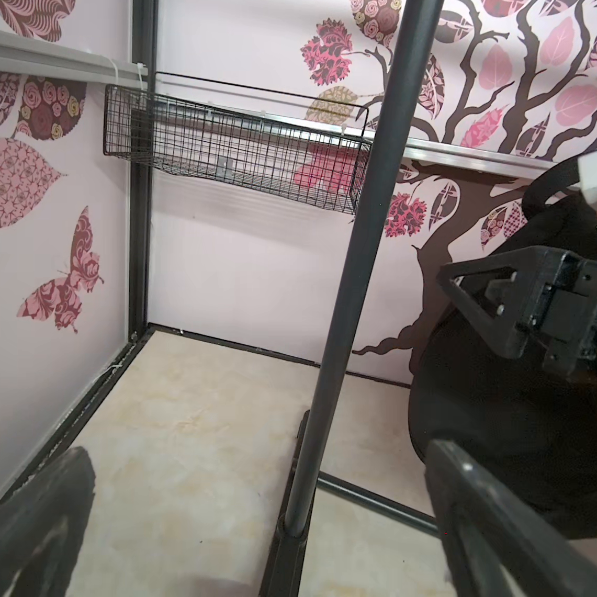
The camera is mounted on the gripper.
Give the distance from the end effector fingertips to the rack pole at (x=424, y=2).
24.6cm
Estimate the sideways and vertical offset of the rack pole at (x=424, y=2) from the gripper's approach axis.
right 9.9cm / up 12.6cm
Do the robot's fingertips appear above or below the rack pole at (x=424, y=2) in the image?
below
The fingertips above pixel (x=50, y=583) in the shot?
yes
